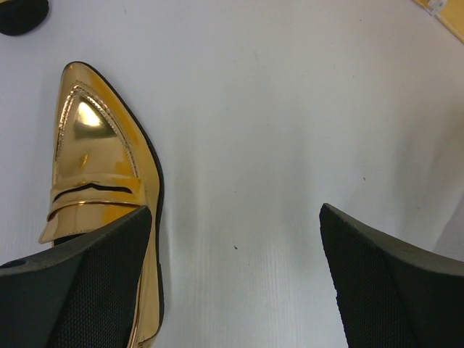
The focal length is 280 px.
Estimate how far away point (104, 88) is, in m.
0.28
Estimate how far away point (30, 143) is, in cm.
30.3
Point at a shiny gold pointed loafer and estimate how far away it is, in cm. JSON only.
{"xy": [106, 170], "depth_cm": 25.8}
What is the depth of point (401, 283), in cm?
7.4
